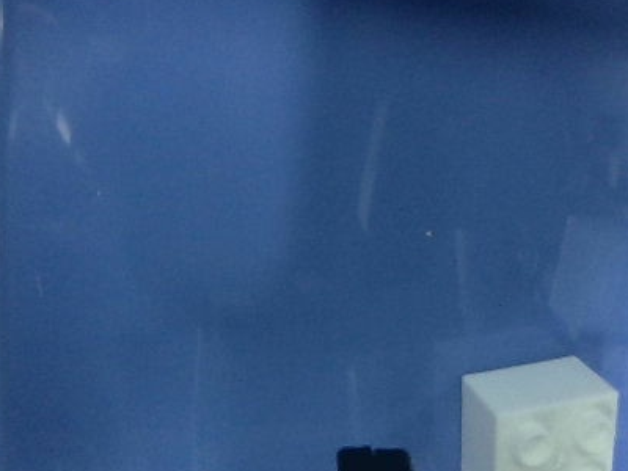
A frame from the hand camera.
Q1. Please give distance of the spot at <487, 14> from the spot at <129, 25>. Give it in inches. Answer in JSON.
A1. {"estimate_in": 3}

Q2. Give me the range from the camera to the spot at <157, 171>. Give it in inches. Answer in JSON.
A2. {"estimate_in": 6}

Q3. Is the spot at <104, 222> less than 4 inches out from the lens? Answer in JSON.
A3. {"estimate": false}

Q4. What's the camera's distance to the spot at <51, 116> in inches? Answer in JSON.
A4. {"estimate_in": 6}

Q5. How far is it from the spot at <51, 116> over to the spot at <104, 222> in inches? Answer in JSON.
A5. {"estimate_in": 1}

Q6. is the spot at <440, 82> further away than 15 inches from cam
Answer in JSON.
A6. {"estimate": false}

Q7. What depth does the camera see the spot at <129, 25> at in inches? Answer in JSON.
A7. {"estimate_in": 6}

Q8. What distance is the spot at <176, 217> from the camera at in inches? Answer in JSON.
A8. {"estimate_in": 6}

